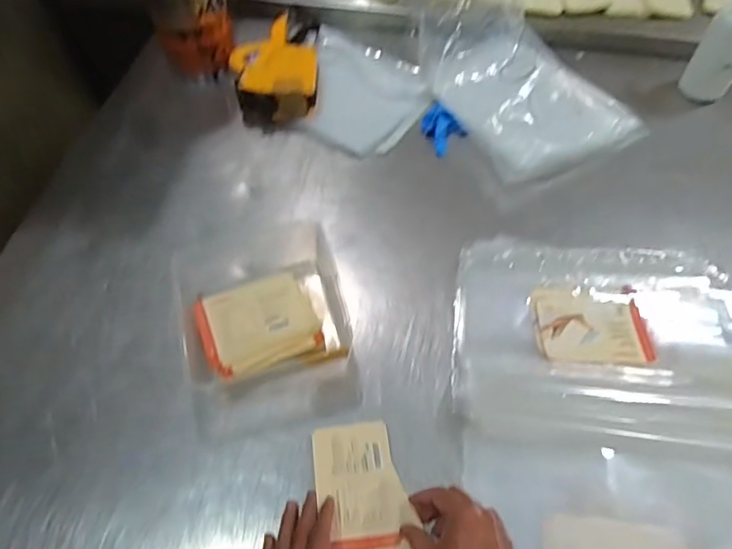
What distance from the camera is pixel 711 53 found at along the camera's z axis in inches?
33.90

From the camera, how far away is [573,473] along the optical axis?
22.71 inches

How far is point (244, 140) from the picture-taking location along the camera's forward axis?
0.89m

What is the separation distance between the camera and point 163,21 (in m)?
0.86

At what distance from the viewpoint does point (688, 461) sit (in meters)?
0.57

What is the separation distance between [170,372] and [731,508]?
62.8cm

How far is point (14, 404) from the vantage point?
622mm

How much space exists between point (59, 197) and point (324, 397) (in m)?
0.53

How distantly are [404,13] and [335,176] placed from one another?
0.42 meters

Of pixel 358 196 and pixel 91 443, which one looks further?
pixel 358 196

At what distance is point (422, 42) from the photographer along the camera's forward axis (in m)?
0.89

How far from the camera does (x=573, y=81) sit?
87.4cm

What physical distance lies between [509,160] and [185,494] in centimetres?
62.3

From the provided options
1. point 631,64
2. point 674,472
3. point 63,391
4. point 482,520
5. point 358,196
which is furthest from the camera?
point 631,64

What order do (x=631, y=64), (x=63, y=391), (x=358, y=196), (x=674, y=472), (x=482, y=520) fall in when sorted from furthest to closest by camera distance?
(x=631, y=64)
(x=358, y=196)
(x=63, y=391)
(x=674, y=472)
(x=482, y=520)

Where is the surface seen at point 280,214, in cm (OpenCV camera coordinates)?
(-12.0, -8.4, 75.7)

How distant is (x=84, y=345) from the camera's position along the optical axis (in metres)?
0.66

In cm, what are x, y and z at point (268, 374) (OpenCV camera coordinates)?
(-11.7, 12.0, 64.5)

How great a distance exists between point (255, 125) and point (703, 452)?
2.492ft

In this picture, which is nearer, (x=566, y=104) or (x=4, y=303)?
(x=4, y=303)

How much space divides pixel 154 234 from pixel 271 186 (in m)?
0.18

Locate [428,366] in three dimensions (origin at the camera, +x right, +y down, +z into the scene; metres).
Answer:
(0.075, 0.111, 0.649)

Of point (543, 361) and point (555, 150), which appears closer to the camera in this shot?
point (543, 361)
